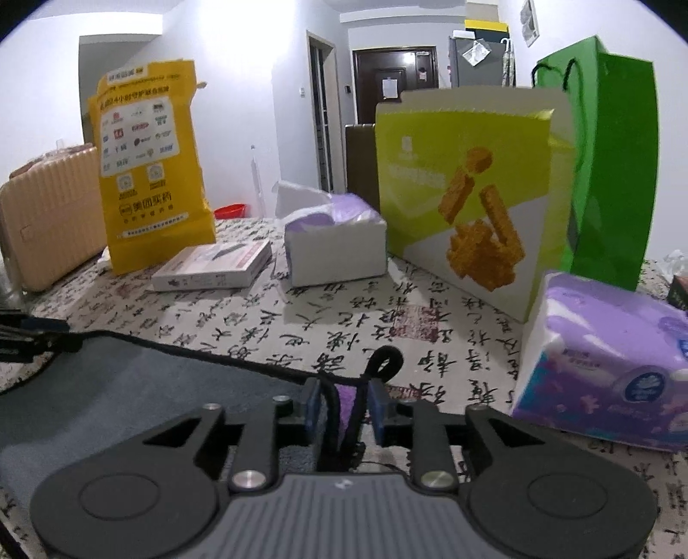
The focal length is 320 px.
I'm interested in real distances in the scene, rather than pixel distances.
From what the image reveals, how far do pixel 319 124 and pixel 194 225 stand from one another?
3.343 m

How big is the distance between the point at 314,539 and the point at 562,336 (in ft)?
0.469

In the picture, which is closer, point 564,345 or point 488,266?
point 564,345

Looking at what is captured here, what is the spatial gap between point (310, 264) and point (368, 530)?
0.282 m

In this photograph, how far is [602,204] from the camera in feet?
0.681

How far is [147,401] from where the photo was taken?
0.595 ft

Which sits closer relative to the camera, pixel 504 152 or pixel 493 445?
pixel 493 445

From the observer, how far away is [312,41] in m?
2.601

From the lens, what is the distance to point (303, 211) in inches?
12.12

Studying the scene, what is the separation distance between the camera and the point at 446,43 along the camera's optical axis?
303.4 centimetres

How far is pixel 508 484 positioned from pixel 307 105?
3492 mm

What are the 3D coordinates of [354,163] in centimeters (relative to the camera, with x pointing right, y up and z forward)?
(3.0, 49.3, 99.6)

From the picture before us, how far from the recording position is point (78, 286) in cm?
40.4

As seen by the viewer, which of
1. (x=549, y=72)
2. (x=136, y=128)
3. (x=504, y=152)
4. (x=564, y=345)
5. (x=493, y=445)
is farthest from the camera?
(x=136, y=128)

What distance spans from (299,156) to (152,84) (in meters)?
2.847

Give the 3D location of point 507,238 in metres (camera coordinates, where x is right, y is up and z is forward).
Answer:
(0.129, 0.058, 0.228)

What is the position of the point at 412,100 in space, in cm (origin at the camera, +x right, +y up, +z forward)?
(6.6, 20.9, 26.5)

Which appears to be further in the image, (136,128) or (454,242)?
(136,128)

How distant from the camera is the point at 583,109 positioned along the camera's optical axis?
0.186 metres

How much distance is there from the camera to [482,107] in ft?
0.662

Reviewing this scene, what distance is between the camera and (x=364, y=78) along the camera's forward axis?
3705 millimetres

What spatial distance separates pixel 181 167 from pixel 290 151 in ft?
8.692

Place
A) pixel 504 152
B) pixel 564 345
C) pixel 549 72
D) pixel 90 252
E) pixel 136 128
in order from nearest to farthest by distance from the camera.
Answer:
pixel 564 345 → pixel 504 152 → pixel 549 72 → pixel 136 128 → pixel 90 252
